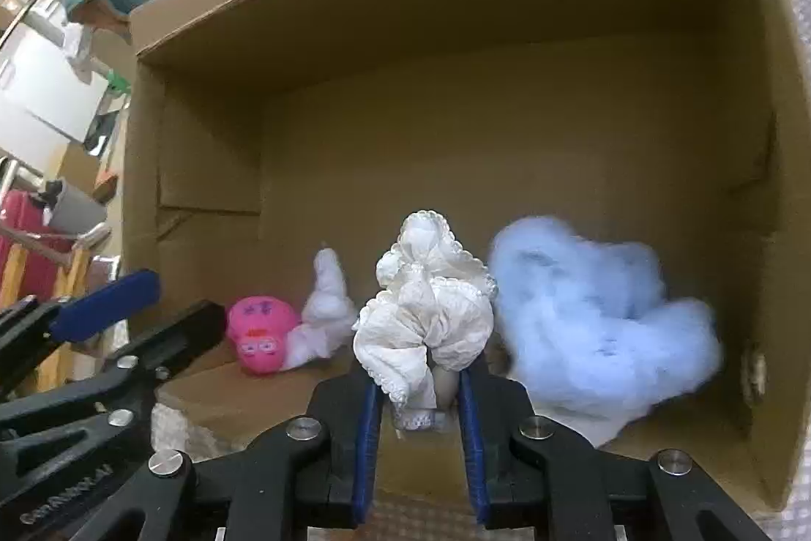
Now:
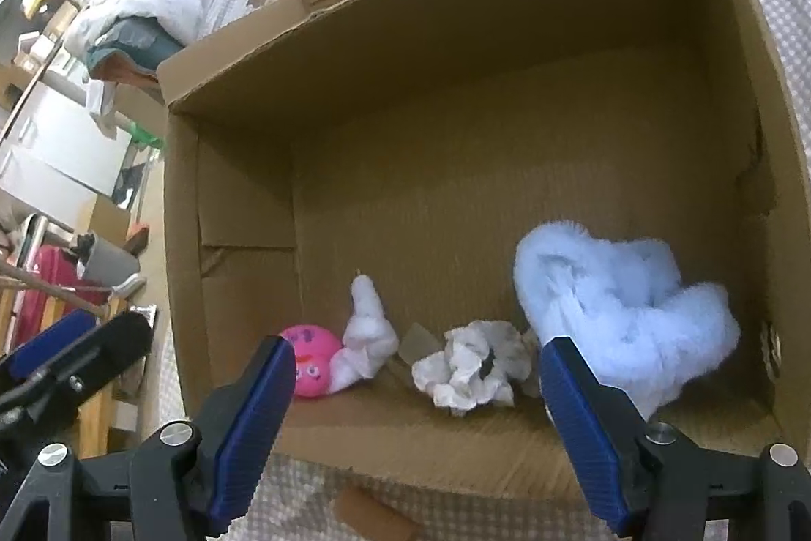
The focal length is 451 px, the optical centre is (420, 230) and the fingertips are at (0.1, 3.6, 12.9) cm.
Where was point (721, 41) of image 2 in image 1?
[738, 45]
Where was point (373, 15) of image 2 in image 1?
out of view
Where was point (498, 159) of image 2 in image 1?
[483, 141]
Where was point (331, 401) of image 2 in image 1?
[282, 379]
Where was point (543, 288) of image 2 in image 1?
[519, 286]
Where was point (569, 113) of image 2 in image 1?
[564, 100]
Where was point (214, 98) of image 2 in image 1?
[185, 49]
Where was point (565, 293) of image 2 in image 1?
[542, 295]
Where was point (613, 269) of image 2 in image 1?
[594, 273]
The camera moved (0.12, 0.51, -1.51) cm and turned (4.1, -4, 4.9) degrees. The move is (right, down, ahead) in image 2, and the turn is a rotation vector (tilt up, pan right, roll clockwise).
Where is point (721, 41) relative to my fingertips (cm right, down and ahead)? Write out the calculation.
Same point in image 1: (738, 45)
Lens distortion: large, but it has little effect on this depth
Corrected for the turn = (738, 45) rotated by (-4.1, 4, -4.9) degrees = (761, 45)
Parallax in x = 761 - 721 = 40 px
Pixels from centre = 761 - 420 = 341 px
Depth = (focal length * move right - pixels from centre * move ahead) / parallax = (451 * 0.12 - 341 * (-1.51)) / 40 = (54.12 - (-514.91)) / 40 = 569.03 / 40 = 14.2 cm
Right of the camera ≈ 12.3 cm
Down from the camera ≈ -7.7 cm
Offset = (right, down, depth) - fingertips = (12.3, -7.7, 14.2) - (0.1, 3.6, 12.9) = (12.2, -11.3, 1.3) cm
Between the fingers? no
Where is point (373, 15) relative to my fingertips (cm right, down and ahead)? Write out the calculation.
Same point in image 1: out of view, so can't triangulate
Estimated depth ≈ 17.1 cm
Right of the camera ≈ -1.9 cm
Down from the camera ≈ -8.9 cm
Offset = (right, down, depth) - fingertips = (-1.9, -8.9, 17.1) - (0.1, 3.6, 12.9) = (-2.0, -12.5, 4.2) cm
Between the fingers? no
